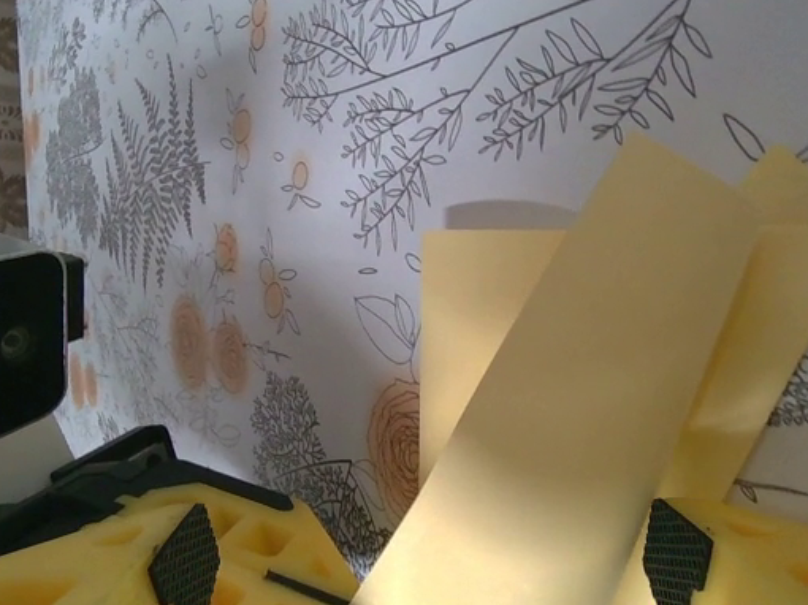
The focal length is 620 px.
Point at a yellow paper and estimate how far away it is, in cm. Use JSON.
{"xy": [495, 578], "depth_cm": 10.2}
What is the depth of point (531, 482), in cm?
9.7
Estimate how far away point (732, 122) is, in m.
0.091
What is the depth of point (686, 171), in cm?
8.5
